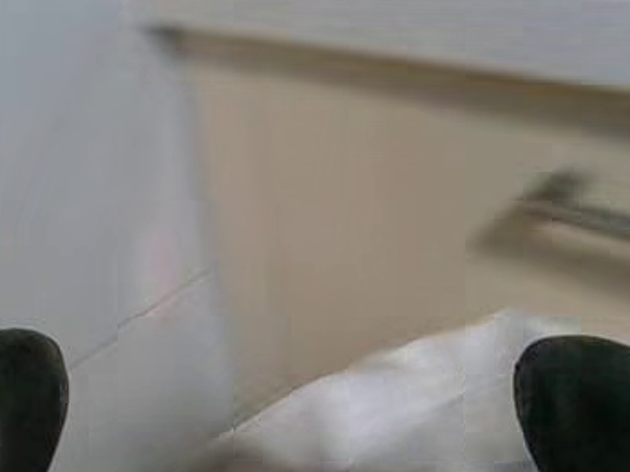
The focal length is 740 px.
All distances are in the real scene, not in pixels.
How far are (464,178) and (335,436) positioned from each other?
5.50 inches

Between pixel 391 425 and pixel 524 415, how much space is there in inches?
9.57

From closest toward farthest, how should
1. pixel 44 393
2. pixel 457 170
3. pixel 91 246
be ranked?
pixel 44 393
pixel 457 170
pixel 91 246

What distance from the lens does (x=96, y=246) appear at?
1.477 ft

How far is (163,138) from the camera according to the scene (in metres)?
0.470

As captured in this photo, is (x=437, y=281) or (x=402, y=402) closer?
(x=402, y=402)

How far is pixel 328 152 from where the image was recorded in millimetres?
420

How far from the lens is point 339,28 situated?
0.361 m

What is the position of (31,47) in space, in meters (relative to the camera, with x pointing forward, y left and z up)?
(0.381, 0.150, 0.100)

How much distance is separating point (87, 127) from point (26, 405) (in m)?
0.363

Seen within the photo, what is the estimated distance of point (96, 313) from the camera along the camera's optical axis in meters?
0.465

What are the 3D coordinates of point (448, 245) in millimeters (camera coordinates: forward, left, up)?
(394, -70, -6)

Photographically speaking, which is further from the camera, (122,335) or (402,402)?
(122,335)

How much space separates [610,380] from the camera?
0.085 m

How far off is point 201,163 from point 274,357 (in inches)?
6.64

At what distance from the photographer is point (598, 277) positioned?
0.342 m

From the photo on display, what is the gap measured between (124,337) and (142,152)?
0.128m

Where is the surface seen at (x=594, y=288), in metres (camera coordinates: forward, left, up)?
(0.345, -0.127, -0.025)

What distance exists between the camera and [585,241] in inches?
13.27

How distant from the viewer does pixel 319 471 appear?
1.061 feet

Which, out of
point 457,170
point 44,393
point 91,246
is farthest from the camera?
point 91,246

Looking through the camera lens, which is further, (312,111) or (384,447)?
(312,111)

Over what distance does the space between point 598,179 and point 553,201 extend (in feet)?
0.068
